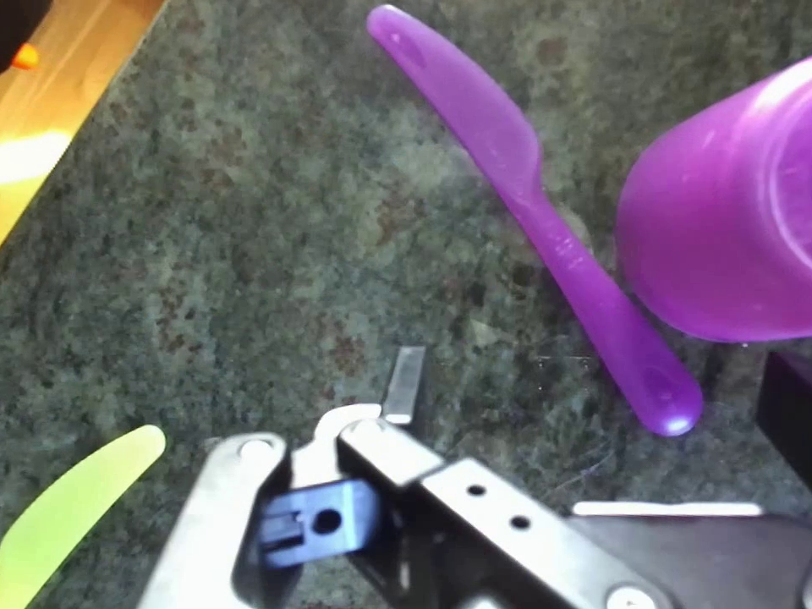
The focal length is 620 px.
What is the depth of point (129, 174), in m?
0.22
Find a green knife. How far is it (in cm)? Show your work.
Location: (68, 517)
Opposite edges: (41, 493), (86, 533)
Span in the image = √((86 − 41)² + (533 − 493)²) = 60 px
Physical span ≈ 2.2 cm
Distance = focal length × physical span / span in the image = 620 × 2.2 / 60 = 22.7 cm
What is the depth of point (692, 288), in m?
0.16
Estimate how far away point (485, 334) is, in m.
0.21
